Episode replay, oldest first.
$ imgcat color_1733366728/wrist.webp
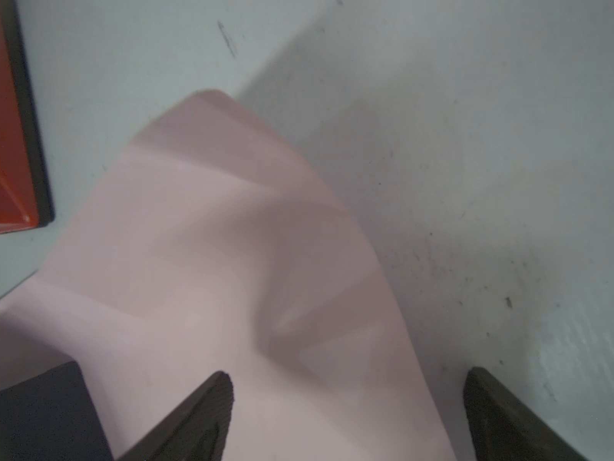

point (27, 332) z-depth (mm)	179
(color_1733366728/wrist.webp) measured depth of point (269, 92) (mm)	108
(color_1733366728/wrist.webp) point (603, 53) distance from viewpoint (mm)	65
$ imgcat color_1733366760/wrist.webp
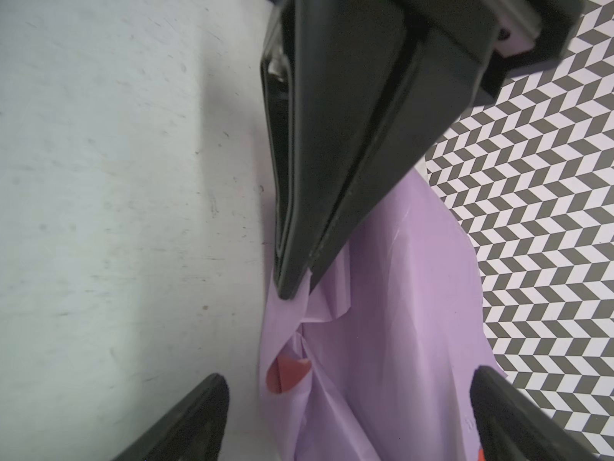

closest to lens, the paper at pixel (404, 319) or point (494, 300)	paper at pixel (404, 319)
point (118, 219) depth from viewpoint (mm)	100
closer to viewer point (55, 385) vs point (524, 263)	point (55, 385)
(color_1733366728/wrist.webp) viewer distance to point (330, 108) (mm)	98
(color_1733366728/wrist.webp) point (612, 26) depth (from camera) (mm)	64
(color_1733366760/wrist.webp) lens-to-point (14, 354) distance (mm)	75
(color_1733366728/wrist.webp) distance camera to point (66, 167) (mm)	165
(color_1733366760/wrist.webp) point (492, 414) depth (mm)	77
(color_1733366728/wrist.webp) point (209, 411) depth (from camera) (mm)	81
